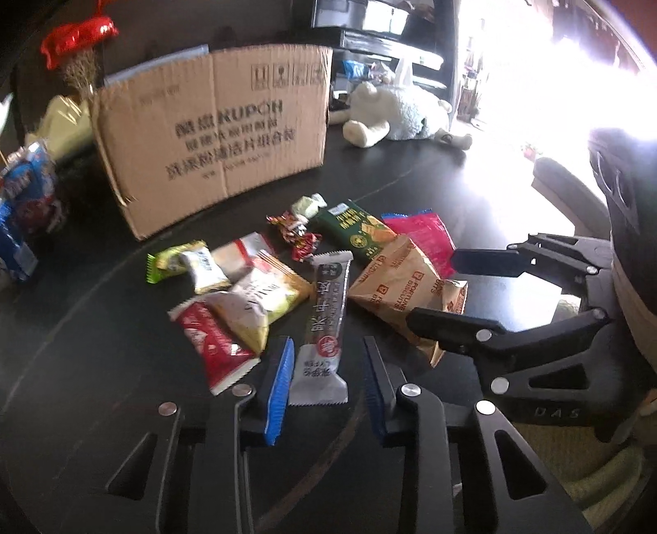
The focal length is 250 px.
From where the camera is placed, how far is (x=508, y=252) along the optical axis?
129 mm

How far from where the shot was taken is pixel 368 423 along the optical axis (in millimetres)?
130

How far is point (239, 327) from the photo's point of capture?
14.3 cm

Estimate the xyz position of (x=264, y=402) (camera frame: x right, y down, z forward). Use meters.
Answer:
(-0.020, 0.040, 0.074)

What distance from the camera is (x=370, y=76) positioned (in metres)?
0.466

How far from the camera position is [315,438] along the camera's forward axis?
122mm

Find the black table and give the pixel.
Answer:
[103,370]

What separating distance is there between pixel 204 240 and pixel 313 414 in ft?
0.556

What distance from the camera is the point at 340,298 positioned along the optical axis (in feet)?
0.539

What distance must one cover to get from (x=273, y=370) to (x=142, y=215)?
7.48 inches

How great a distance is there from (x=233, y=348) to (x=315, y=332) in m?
0.050

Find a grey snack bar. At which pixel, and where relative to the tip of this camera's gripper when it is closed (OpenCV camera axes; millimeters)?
(325, 321), offset (0, -9, 23)

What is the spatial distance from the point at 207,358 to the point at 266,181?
7.70 inches

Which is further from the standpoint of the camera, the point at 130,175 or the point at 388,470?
the point at 130,175

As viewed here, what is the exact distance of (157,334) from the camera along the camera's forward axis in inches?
5.83

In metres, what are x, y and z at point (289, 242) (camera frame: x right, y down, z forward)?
(-0.029, -0.029, 0.199)

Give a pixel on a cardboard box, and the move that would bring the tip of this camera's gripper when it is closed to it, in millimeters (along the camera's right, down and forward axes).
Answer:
(214,123), offset (-92, -164, 35)

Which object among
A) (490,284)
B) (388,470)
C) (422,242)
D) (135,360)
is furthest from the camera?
(490,284)

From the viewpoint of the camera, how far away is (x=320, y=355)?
13.9cm

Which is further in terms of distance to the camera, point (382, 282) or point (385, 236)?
point (385, 236)

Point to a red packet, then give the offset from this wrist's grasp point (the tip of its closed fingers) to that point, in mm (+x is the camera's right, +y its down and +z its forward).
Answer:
(210, 345), offset (-67, 4, 1)
